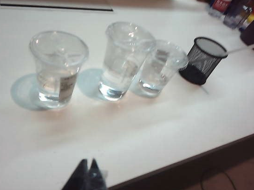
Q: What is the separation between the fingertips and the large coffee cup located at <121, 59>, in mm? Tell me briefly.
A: 299 mm from the fingertips.
